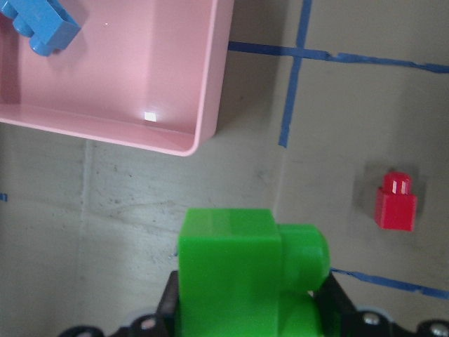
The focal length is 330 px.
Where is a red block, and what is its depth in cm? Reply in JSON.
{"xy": [396, 203], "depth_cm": 33.3}
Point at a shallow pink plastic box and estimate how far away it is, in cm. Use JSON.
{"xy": [136, 81], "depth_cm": 39.9}
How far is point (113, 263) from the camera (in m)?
0.447
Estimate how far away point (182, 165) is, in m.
0.406
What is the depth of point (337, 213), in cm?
37.7
